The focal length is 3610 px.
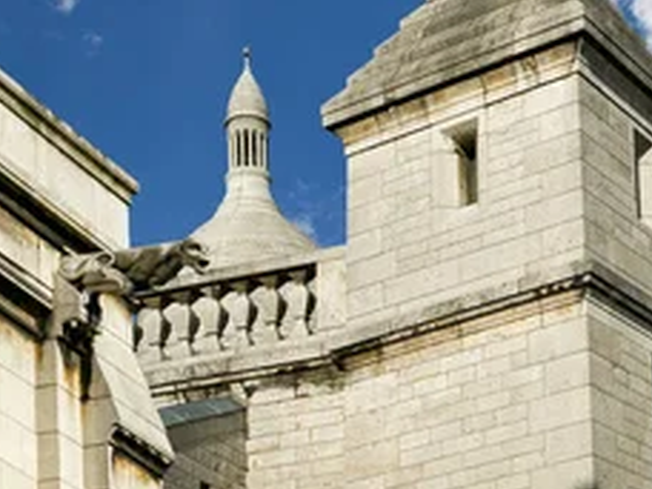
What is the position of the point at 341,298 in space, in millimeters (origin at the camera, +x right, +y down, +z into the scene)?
(140, 484, 32096)

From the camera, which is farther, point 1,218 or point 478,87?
point 478,87

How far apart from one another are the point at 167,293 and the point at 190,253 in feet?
21.6

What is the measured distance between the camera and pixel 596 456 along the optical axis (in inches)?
1166

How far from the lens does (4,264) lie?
2521cm

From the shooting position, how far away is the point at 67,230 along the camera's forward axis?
26.4 meters

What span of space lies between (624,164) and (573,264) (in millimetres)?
1688

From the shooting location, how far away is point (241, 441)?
32002 millimetres

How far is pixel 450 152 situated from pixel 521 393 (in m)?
2.61

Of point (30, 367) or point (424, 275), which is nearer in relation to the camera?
point (30, 367)

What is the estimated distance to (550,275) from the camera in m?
30.2

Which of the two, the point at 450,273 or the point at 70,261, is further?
the point at 450,273

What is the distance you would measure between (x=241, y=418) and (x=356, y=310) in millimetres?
1415

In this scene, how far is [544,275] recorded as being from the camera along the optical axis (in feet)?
99.3

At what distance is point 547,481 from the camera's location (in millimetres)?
29843

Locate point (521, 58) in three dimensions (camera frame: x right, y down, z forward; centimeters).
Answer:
(169, -161, 3116)

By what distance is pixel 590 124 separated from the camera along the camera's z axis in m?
30.9

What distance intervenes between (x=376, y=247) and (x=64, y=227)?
6024 millimetres

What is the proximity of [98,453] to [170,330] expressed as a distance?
6.79 meters

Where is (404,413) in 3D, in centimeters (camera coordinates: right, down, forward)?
(68, 146, 3110)

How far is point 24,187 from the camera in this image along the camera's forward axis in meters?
25.6
